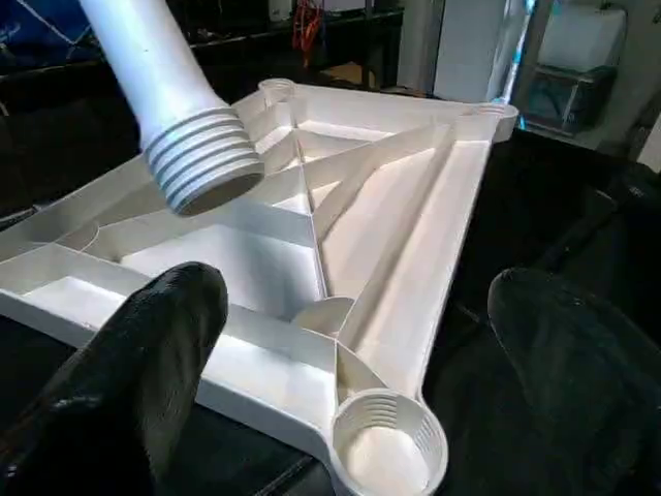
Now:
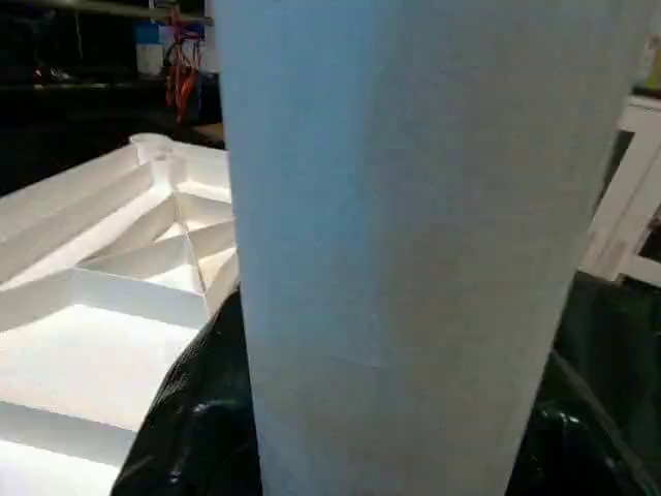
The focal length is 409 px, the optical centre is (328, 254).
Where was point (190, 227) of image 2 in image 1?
[306, 160]
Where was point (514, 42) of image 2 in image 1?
out of view
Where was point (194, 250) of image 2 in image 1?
[307, 179]
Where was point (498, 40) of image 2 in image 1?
out of view
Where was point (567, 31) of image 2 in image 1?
out of view
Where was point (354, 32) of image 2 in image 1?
out of view
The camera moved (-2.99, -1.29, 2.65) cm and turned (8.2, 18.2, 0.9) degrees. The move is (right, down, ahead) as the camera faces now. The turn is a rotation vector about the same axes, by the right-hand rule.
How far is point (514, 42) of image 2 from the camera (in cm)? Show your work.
Match in image 1: out of view, so can't triangulate
Estimated depth: about 3.9 cm
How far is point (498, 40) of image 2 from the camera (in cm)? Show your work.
Match in image 1: out of view, so can't triangulate
Estimated depth: about 3.9 cm
